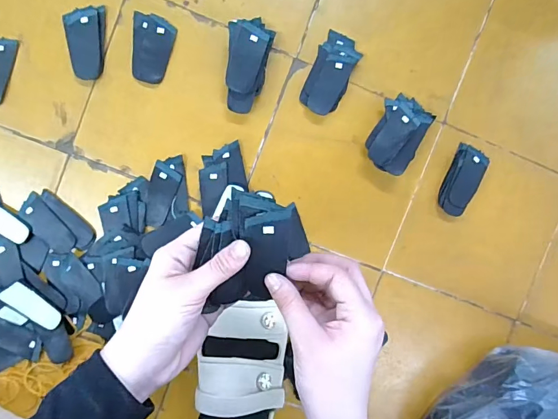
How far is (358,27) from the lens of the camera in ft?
1.576

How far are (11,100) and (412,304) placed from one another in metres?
0.531

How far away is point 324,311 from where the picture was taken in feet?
1.070

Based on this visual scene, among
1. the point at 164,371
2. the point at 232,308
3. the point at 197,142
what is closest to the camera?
the point at 164,371

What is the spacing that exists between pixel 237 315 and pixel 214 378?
6.7 centimetres

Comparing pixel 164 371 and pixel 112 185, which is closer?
pixel 164 371

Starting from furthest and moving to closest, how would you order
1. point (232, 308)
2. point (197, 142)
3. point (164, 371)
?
point (197, 142)
point (232, 308)
point (164, 371)

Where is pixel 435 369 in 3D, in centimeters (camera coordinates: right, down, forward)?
(21.0, 21.4, 54.2)

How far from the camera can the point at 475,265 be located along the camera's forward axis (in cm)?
54.0

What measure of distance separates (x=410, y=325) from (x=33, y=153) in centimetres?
49.9

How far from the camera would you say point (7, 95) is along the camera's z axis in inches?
17.41

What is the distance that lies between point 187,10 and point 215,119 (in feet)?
0.407

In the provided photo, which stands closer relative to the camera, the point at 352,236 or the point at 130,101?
the point at 130,101

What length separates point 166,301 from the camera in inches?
10.97

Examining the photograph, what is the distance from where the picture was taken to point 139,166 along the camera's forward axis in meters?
0.470

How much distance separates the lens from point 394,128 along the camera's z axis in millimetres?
471

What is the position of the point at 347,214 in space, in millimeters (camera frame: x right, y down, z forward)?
(85, 7, 505)

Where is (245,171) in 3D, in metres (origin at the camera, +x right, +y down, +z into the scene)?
(-0.040, -0.045, 0.482)

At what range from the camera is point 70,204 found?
1.526 ft

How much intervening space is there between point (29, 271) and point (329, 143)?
38.2cm

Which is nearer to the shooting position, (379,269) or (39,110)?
(39,110)

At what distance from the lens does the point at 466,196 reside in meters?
0.501

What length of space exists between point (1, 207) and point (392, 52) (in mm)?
489
